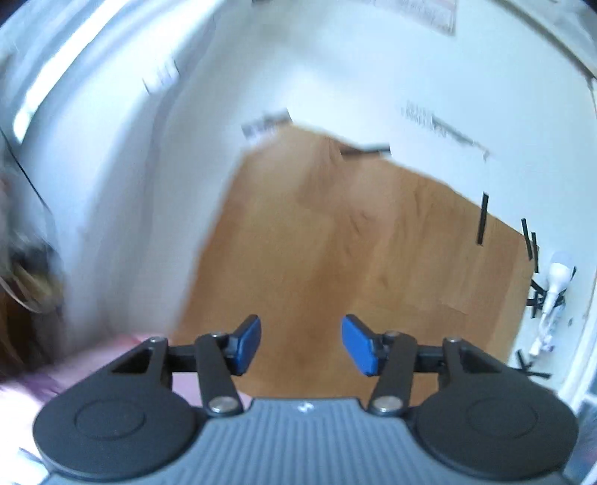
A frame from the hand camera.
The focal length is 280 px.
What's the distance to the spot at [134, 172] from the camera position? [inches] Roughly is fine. 19 inches.
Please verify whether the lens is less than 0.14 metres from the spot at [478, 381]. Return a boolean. True
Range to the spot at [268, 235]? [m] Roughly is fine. 0.60 metres.
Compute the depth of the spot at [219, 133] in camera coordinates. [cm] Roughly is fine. 60 centimetres.
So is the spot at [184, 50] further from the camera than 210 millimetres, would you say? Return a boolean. True
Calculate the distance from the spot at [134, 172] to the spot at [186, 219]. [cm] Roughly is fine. 17 centimetres.
